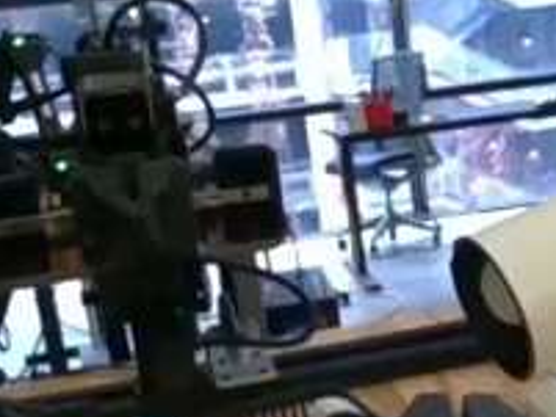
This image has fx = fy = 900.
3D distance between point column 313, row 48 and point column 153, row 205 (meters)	3.79
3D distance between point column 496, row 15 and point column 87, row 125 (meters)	4.04
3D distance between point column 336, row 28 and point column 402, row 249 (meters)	1.07
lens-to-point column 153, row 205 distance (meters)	0.53
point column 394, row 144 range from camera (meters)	4.28
